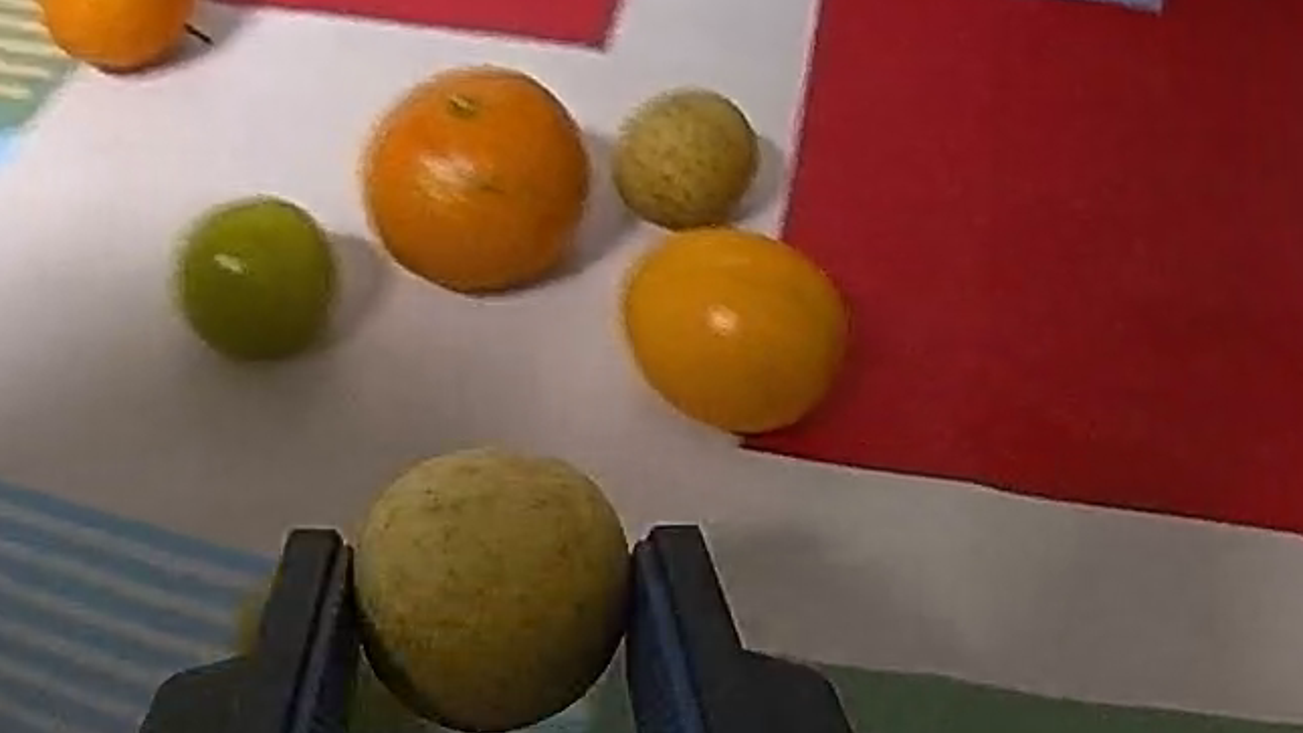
> Do you know how wide the green fruit located at (253, 265) is, in cm?
3 centimetres
